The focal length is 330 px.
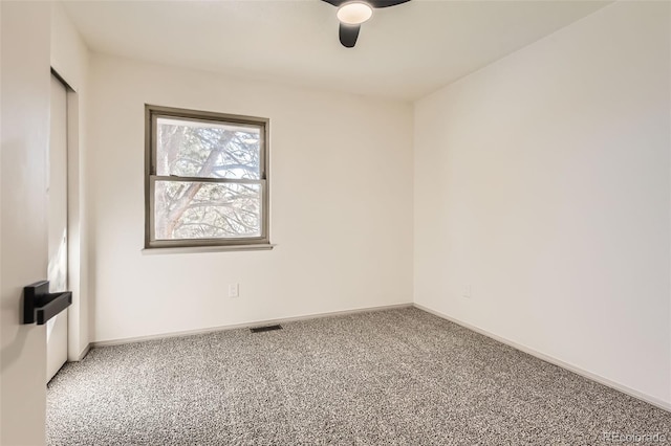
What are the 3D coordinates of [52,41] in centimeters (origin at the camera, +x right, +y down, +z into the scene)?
(-171, -110, 203)

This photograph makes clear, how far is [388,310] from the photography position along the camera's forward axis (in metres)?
3.84

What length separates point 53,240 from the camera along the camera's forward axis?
2258 mm

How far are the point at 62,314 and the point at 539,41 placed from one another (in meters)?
4.15

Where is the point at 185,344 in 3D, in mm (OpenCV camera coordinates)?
(-1271, 1032, 2820)

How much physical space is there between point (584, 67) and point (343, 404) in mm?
2742

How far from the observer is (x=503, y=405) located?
6.31 feet

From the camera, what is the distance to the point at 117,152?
9.28 feet

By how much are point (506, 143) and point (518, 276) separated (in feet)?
3.72

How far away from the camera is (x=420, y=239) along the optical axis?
3.93 meters

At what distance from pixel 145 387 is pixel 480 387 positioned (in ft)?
6.99

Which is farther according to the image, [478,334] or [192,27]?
[478,334]

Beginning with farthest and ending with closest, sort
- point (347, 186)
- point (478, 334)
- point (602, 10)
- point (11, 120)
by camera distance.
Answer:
point (347, 186) > point (478, 334) > point (602, 10) > point (11, 120)

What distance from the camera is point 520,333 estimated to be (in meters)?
2.77

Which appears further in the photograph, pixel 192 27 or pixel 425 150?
pixel 425 150

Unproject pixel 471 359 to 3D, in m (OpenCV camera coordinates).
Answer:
(1.03, 1.04, 2.54)

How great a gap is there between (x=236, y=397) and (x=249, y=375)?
0.90 ft

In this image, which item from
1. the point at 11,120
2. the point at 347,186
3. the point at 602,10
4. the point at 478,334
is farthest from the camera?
the point at 347,186

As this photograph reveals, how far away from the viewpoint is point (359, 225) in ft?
12.3

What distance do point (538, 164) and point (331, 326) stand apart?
2.30 metres

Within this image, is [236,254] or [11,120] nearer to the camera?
[11,120]

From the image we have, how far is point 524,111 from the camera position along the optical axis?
2719 mm

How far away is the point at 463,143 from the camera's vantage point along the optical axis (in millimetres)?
3303
